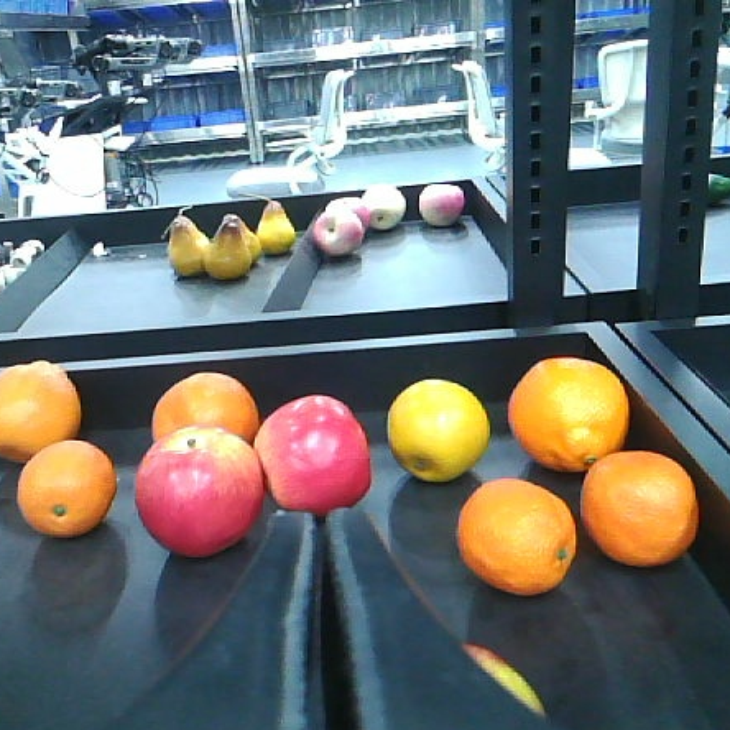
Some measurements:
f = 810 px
Prompt: If I want to set a napkin beside the lemon on the side away from the outermost apple, which side of the lemon is that in the image, right or left?
Response: right

Prompt: If the lemon were moved slightly leftward in the frame, would it get farther from the outermost apple in the image?
Response: no

